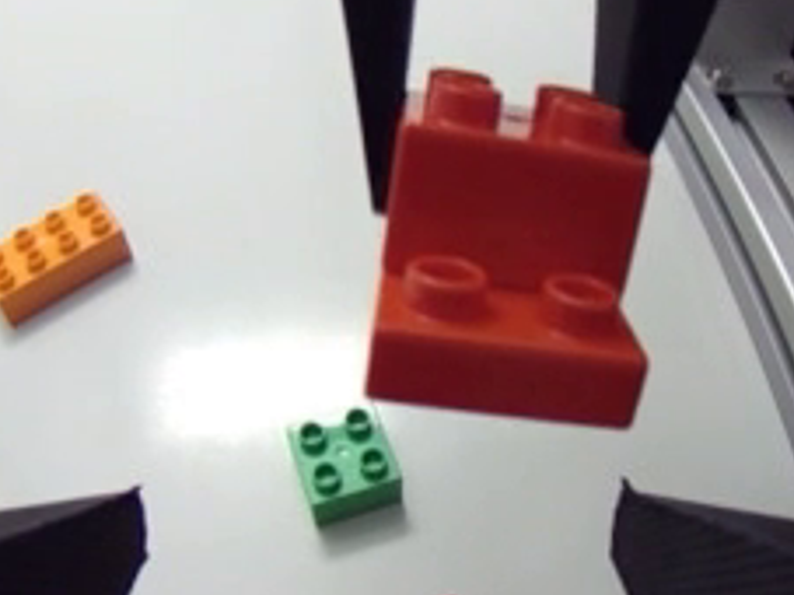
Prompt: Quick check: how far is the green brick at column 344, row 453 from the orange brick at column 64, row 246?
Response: approx. 152 mm

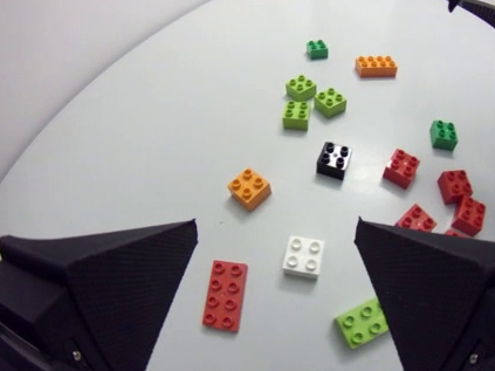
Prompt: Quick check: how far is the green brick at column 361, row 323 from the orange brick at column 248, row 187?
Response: approx. 162 mm

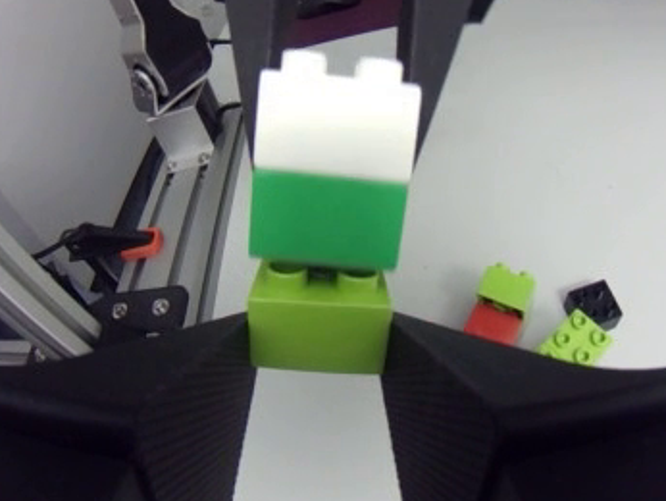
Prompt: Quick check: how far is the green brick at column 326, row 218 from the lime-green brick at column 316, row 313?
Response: approx. 27 mm

